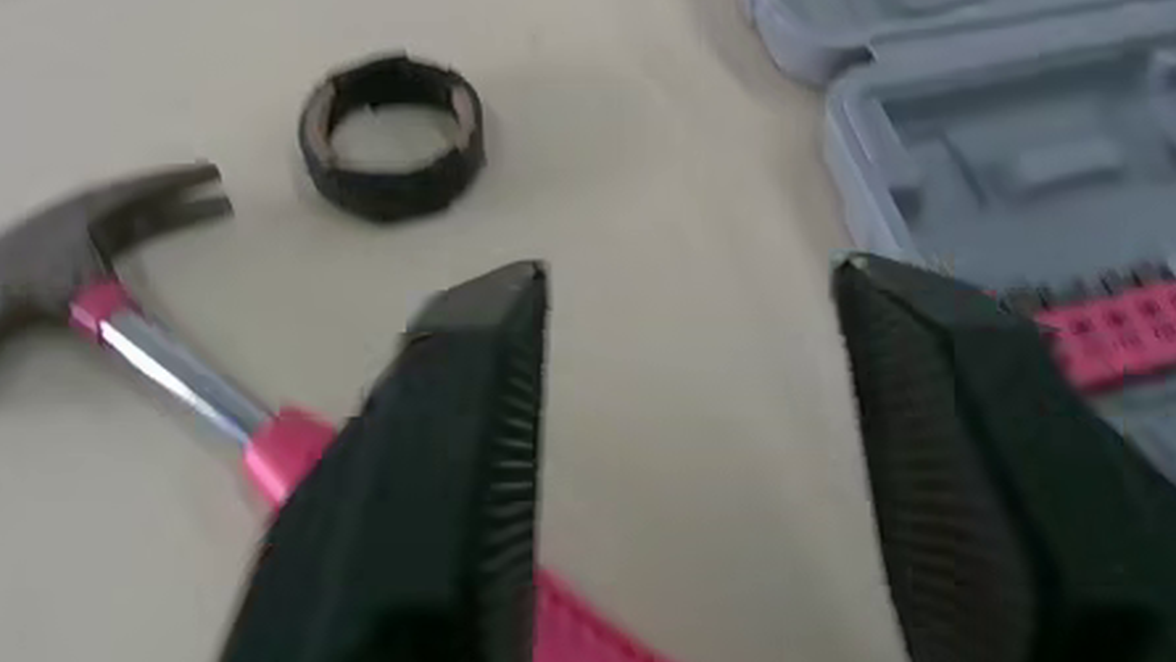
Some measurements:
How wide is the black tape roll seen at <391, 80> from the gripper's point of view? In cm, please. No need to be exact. 4 cm
